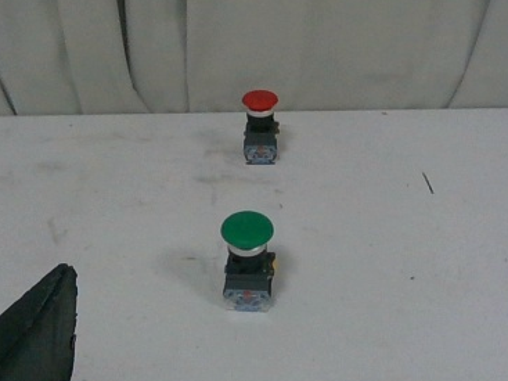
How far should I advance the hand so its fingertips are level with the green button at (248, 262)? I need it in m. Reply in plain English.
The approach depth from the fingertips to the green button at (248, 262) is about 0.24 m.

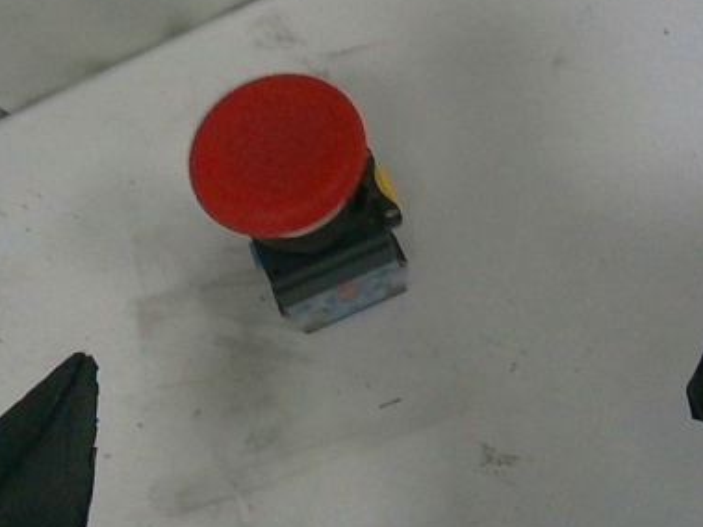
How far should I advance the hand so its fingertips are level with the red button at (281, 158)? I need it in m. Reply in plain English.
The approach depth from the fingertips to the red button at (281, 158) is about 0.06 m.

